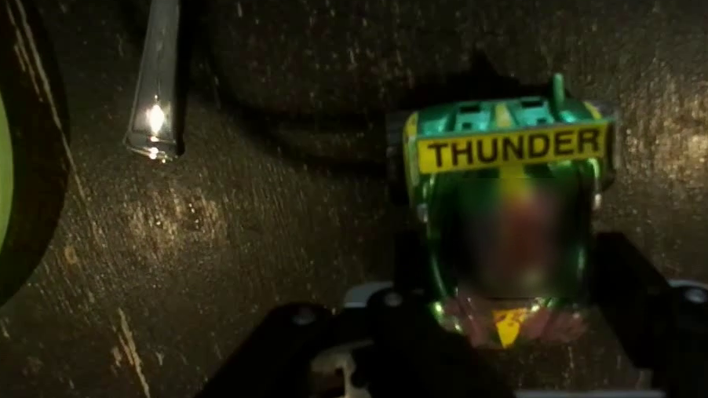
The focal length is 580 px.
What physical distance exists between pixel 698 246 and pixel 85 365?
0.740 ft

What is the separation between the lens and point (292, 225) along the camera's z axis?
0.201m

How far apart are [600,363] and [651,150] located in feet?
0.263

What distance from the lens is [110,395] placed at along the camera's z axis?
22.8 cm

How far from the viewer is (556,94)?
0.153 m

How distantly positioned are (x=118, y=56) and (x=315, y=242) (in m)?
0.087

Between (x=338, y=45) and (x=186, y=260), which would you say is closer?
(x=338, y=45)

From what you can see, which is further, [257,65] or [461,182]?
[257,65]

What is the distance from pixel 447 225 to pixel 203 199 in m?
0.092

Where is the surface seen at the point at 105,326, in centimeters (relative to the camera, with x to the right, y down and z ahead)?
(-9.0, 4.7, 22.0)

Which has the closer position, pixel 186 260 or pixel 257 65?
pixel 257 65

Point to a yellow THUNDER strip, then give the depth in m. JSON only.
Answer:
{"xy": [512, 148], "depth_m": 0.140}

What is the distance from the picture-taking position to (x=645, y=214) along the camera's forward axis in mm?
187

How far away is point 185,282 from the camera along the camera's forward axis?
0.695 feet

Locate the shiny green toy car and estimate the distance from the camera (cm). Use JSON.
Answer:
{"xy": [510, 227], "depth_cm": 14.4}

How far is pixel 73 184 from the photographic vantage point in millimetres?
206

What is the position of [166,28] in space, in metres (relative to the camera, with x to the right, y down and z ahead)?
(-0.057, -0.052, 0.183)

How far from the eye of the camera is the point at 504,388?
8.8 centimetres

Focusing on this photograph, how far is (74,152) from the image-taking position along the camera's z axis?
202mm
